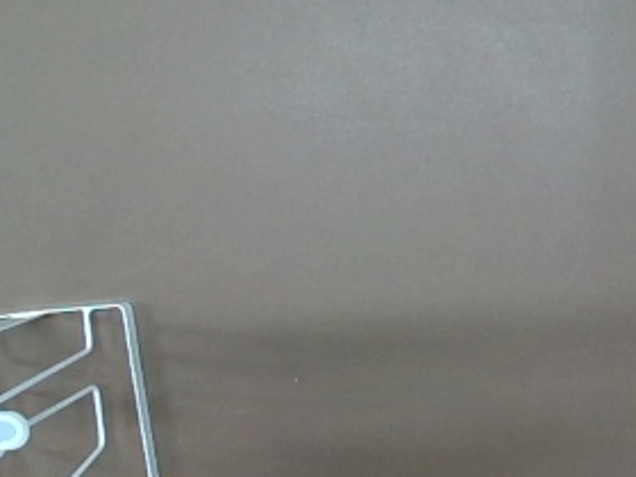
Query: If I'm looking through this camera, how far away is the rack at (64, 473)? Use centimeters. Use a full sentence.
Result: Along the camera's viewing axis, the rack at (64, 473) is 60.6 cm out.
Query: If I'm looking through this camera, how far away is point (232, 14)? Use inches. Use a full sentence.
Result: Seen from the camera, point (232, 14) lies at a depth of 22.1 in.
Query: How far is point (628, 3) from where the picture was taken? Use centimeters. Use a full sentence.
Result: From the lens, point (628, 3) is about 52.8 cm away.
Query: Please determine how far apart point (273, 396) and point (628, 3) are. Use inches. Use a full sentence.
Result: Going straight from point (273, 396) to point (628, 3) covers 13.1 in.
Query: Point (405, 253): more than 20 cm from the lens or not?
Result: yes
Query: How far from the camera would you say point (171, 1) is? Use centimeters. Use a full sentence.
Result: The camera sees point (171, 1) at a depth of 56.6 cm.
